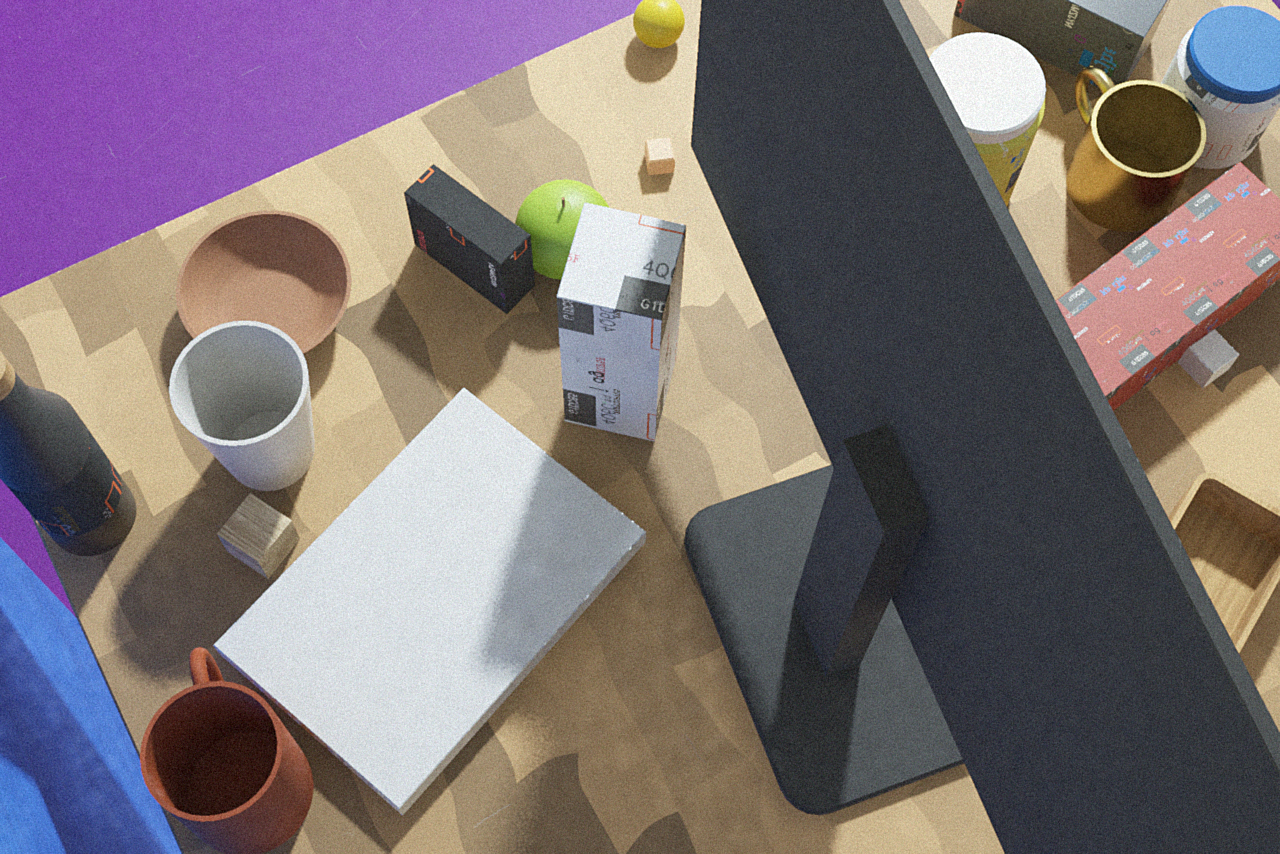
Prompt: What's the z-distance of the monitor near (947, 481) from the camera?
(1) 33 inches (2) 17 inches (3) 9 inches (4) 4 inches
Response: 1

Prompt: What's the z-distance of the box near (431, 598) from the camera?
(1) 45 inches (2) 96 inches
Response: 1

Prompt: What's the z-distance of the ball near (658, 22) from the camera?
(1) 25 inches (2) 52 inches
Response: 2

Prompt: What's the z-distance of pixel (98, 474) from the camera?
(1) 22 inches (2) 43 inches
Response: 2

